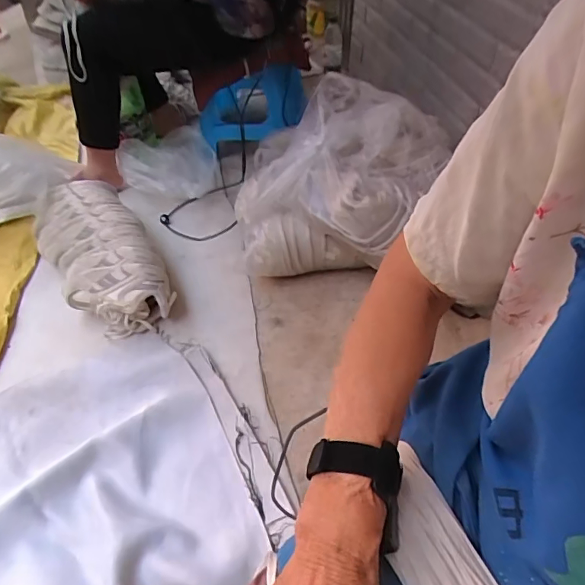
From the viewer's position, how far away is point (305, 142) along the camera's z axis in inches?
38.79

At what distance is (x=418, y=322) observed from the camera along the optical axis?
0.34 metres

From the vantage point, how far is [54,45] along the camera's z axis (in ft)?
3.98

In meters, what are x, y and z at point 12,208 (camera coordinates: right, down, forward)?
(-0.692, -0.207, 1.168)

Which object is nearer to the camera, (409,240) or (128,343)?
(409,240)

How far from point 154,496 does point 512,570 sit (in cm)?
59.7

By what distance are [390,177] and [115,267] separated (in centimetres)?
59.4

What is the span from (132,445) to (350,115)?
76.7 cm

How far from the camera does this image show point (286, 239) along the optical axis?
100.8 cm

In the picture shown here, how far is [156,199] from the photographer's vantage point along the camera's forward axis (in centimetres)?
129.2

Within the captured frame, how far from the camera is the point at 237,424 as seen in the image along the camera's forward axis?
0.83 meters

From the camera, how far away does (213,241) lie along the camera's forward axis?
1.22 meters

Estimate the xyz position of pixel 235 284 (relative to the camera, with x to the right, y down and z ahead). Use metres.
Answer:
(-0.134, -0.019, 1.112)

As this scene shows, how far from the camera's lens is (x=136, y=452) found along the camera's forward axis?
0.80m

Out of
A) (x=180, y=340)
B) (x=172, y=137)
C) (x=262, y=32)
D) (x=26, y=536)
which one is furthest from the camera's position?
(x=172, y=137)

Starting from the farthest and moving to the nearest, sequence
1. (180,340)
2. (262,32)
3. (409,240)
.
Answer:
(262,32) > (180,340) > (409,240)

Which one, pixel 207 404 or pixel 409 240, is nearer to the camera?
pixel 409 240

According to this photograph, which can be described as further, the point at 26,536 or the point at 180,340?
the point at 180,340

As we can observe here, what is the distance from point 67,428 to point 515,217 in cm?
85.4

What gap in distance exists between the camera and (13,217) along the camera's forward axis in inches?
46.19

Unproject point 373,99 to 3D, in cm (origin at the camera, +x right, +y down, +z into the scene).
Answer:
(16.6, -39.4, 96.3)

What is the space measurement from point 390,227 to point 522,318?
576 mm

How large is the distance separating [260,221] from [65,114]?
1.14m
